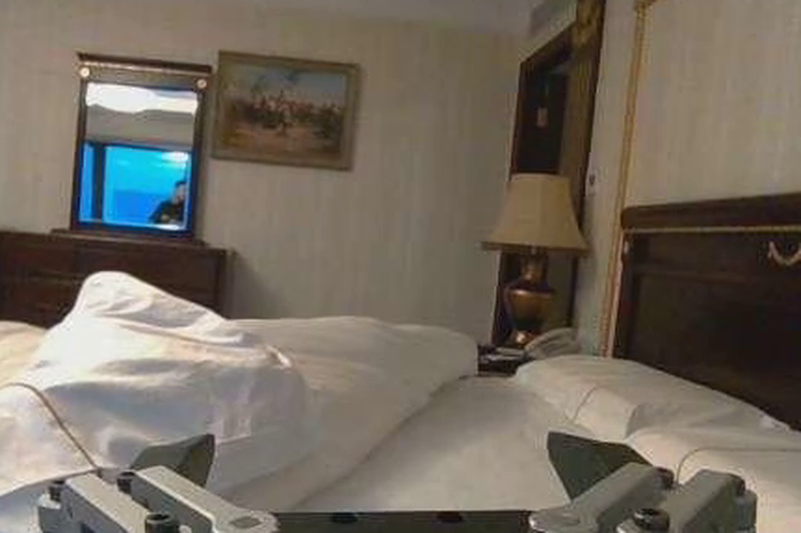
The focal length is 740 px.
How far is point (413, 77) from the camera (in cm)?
426.0
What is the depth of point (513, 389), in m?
2.261
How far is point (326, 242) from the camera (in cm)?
426.8
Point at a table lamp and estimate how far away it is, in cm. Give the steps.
Location: (536, 225)
Opposite edges: (518, 176), (550, 306)
Apparent size = √((550 - 518)² + (306 - 176)²) = 134 px
Actual size ≈ 54.9 cm
Depth = focal length × actual size / apparent size = 740 × 54.9 / 134 = 303.2 cm
